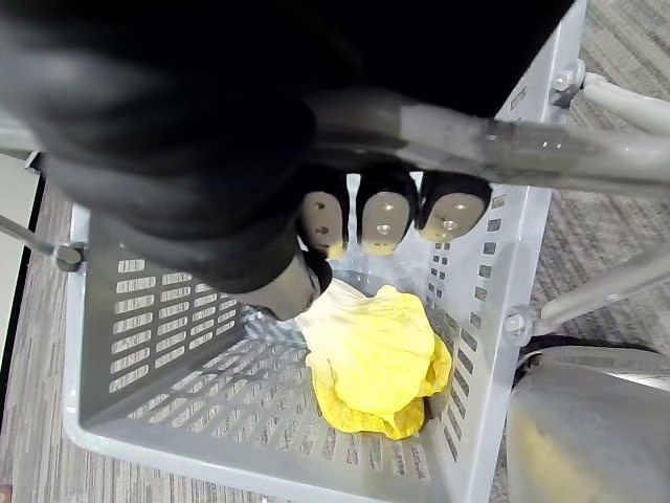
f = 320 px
The spot at pixel (x=420, y=435) appears at a camera distance of 243mm.
The scene depth at the spot at pixel (x=485, y=411) is 161mm.
Seen from the camera, the spot at pixel (x=582, y=299) lies at a depth of 118mm.
The estimated depth of the spot at pixel (x=218, y=440) from the camera is 228mm.
Of the spot at pixel (x=401, y=265) and the spot at pixel (x=138, y=157), the lower depth value goes to the spot at pixel (x=138, y=157).
Measured from the camera, the spot at pixel (x=110, y=410) is 244mm away.
The spot at pixel (x=401, y=265) and the spot at pixel (x=420, y=435) sit about 189mm from each other.
